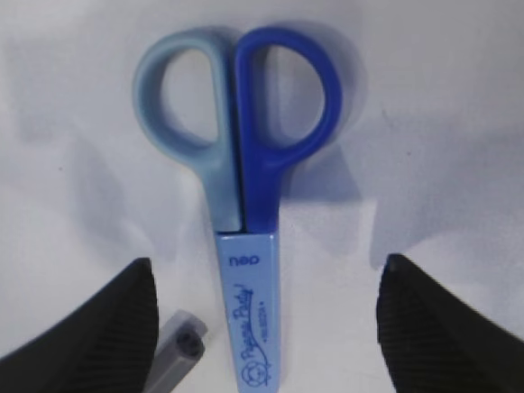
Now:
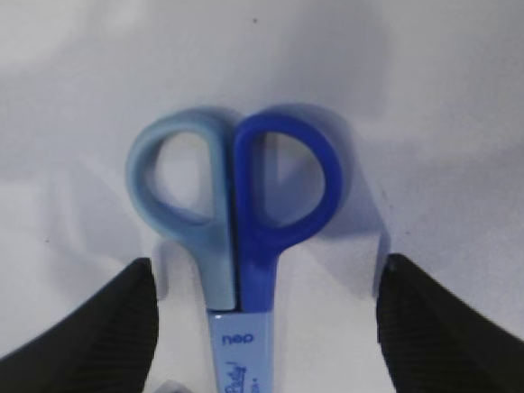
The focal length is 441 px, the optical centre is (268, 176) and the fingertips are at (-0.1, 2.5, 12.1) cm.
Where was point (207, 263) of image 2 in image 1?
[213, 185]
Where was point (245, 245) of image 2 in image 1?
[249, 165]
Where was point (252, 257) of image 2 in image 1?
[256, 177]
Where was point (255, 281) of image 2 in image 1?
[260, 202]
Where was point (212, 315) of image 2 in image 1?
[219, 237]
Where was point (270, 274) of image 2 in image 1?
[274, 194]
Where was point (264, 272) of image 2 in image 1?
[268, 193]
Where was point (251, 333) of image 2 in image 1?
[257, 254]
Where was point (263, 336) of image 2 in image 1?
[269, 258]
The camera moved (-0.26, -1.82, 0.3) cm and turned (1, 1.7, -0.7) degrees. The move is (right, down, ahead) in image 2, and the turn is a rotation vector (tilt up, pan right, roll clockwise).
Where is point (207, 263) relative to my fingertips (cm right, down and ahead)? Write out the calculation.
Match in image 1: (213, 185)
Lens distortion: small
With the camera's turn undone = (213, 185) rotated by (-1, -1.7, 0.7) degrees = (199, 192)
Disparity in y = 192 - 263 = -71 px
Pixels from centre = 192 - 176 = 16 px
Depth = (focal length * move down - pixels from centre * move ahead) / disparity = (441 * (-1.82) - 16 * 0.3) / (-71) = (-802.62 - 4.8) / (-71) = -807.42 / (-71) = 11.4 cm
Right of the camera = (x - centre x) * depth / focal length = (207 - 268) * 11.4 / 441 = -1.6 cm
Down from the camera = (y - centre y) * depth / focal length = (263 - 176) * 11.4 / 441 = 2.2 cm
From the fingertips = (right, down, depth) - fingertips = (-1.6, 2.2, 11.4) - (-0.1, 2.5, 12.1) = (-1.5, -0.3, -0.7) cm
Is that point where the fingertips would close? yes
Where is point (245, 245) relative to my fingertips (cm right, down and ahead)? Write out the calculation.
Match in image 1: (249, 165)
Lens distortion: small
With the camera's turn undone = (249, 165) rotated by (-1, -1.7, 0.7) degrees = (236, 172)
Disparity in y = 172 - 245 = -73 px
Pixels from centre = 172 - 176 = -4 px
Depth = (focal length * move down - pixels from centre * move ahead) / disparity = (441 * (-1.82) - (-4) * 0.3) / (-73) = (-802.62 - (-1.2)) / (-73) = -801.42 / (-73) = 11.0 cm
Right of the camera = (x - centre x) * depth / focal length = (245 - 268) * 11.0 / 441 = -0.6 cm
Down from the camera = (y - centre y) * depth / focal length = (245 - 176) * 11.0 / 441 = 1.7 cm
From the fingertips = (right, down, depth) - fingertips = (-0.6, 1.7, 11.0) - (-0.1, 2.5, 12.1) = (-0.5, -0.8, -1.1) cm
Is that point where the fingertips would close? maybe
